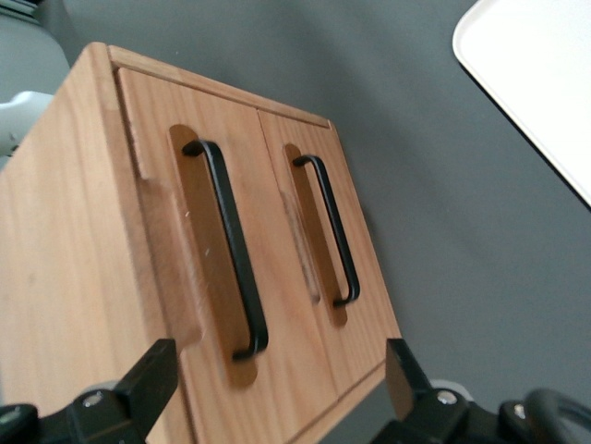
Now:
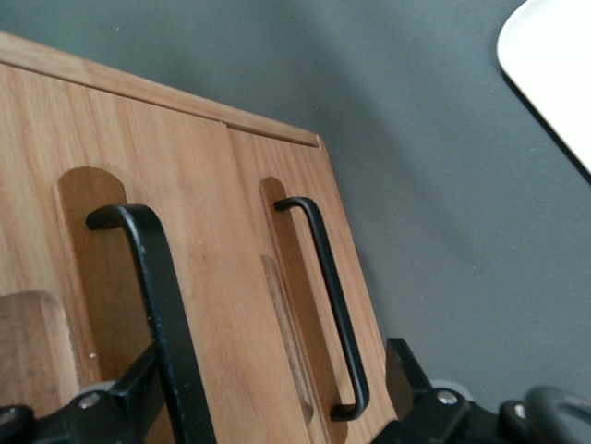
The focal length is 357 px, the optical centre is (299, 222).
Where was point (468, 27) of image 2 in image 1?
[434, 31]
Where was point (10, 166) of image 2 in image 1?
[148, 121]
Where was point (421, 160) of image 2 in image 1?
[405, 132]
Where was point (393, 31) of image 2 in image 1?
[382, 38]
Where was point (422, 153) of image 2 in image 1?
[405, 127]
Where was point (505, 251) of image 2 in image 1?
[468, 195]
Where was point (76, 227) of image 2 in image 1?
[177, 152]
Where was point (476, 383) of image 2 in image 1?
[452, 301]
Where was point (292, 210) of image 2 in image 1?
[306, 166]
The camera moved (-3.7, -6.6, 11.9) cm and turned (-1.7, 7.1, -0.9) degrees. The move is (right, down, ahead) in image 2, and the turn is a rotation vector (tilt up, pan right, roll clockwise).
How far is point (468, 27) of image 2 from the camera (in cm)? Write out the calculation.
In image 1: (434, 31)
Lens distortion: small
Without the rotation = (434, 31) rotated by (1.7, -7.1, 0.9) degrees = (390, 27)
Disparity in x = 390 − 468 = -78 px
Pixels from centre = 390 − 299 = 91 px
Depth = (focal length × move right − pixels from centre × move ahead) ÷ disparity = (357 × (-3.7) − 91 × 11.9) ÷ (-78) = (-1320.9 − 1082.9) ÷ (-78) = -2403.8 ÷ (-78) = 30.8 cm
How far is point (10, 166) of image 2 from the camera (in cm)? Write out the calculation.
In image 1: (148, 121)
Lens distortion: small
Without the rotation = (148, 121) rotated by (1.7, -7.1, 0.9) degrees = (93, 100)
Disparity in x = 93 − 10 = 83 px
Pixels from centre = 93 − 299 = -206 px
Depth = (focal length × move right − pixels from centre × move ahead) ÷ disparity = (357 × (-3.7) − (-206) × 11.9) ÷ 83 = (-1320.9 − (-2451.4)) ÷ 83 = 1130.5 ÷ 83 = 13.6 cm
